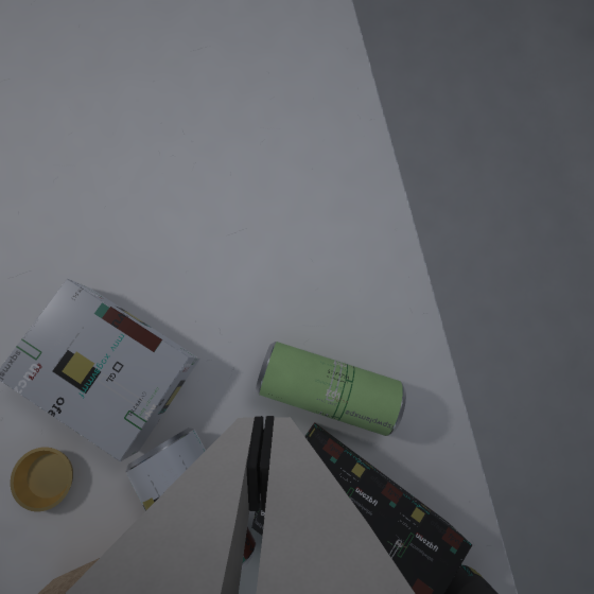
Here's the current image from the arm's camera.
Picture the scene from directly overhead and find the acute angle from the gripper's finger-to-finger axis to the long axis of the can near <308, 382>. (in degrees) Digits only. 18
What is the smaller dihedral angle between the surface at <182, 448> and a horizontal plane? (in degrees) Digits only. 47
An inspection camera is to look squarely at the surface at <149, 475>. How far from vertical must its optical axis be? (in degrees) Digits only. 13
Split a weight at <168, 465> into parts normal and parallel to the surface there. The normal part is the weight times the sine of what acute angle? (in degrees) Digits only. 73
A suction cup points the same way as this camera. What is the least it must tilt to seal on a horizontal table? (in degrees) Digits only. 10
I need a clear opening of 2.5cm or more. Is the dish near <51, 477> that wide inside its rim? Yes
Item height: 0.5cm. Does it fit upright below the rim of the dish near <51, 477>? Yes
